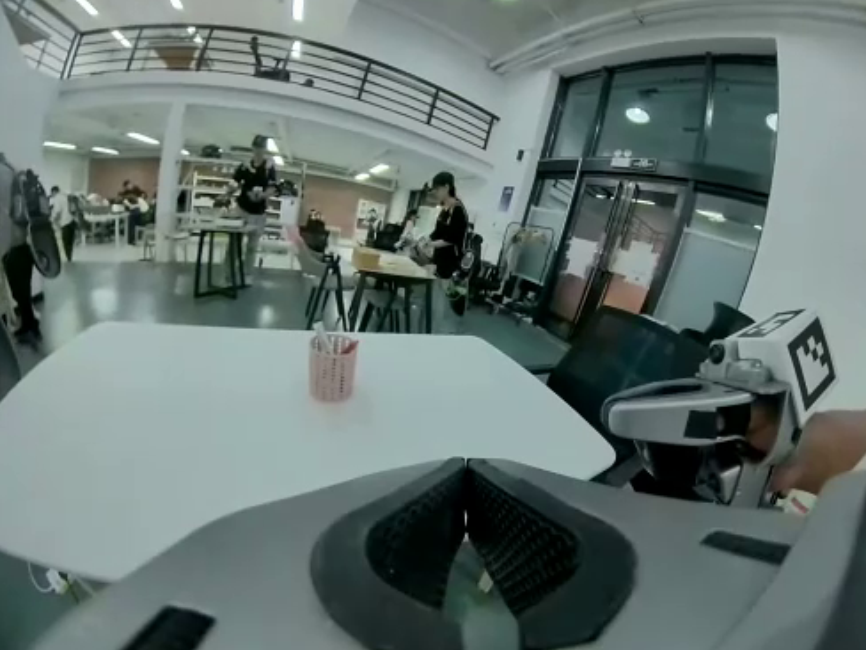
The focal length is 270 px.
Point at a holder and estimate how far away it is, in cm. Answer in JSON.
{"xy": [334, 368], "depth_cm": 42.6}
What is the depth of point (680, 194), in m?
2.495
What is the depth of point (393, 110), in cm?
354.7
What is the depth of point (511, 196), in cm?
439.1
